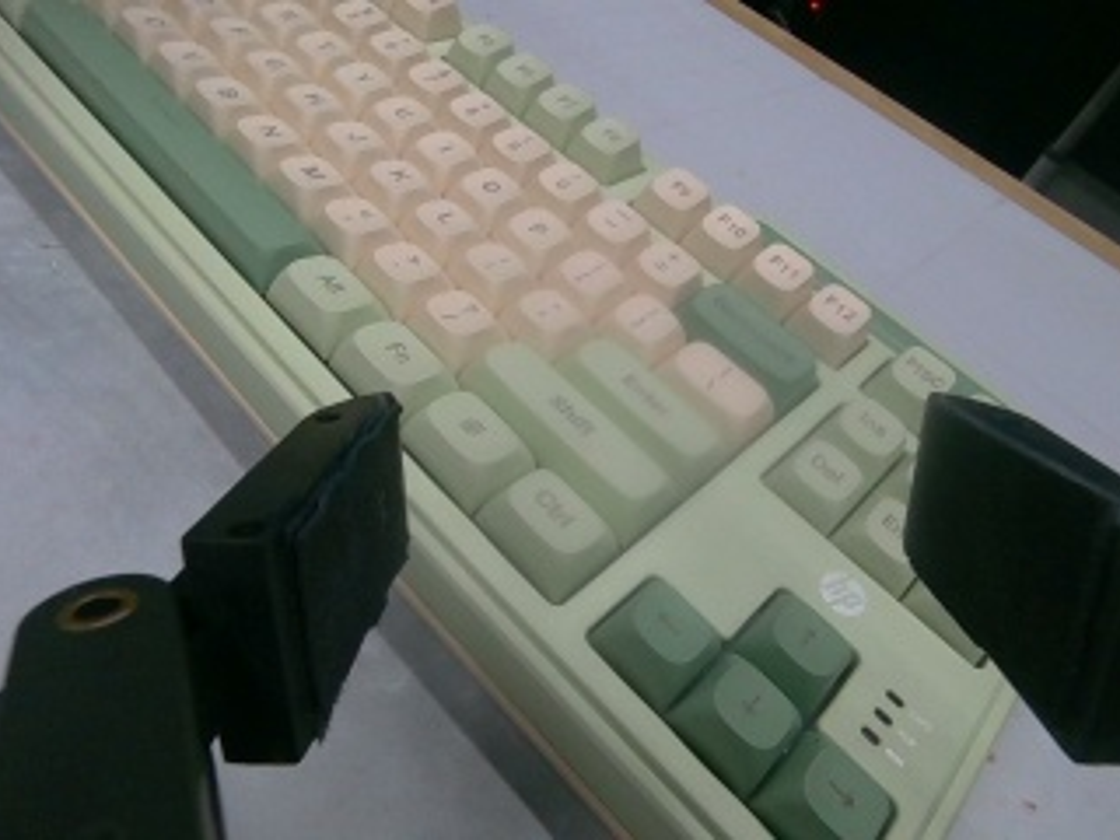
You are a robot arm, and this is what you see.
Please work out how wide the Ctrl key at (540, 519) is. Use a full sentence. To grasp the Ctrl key at (540, 519), the gripper must open about 0.9in.
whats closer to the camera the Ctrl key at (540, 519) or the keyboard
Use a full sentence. Looking at the Ctrl key at (540, 519) and the keyboard, the camera sits closer to the Ctrl key.
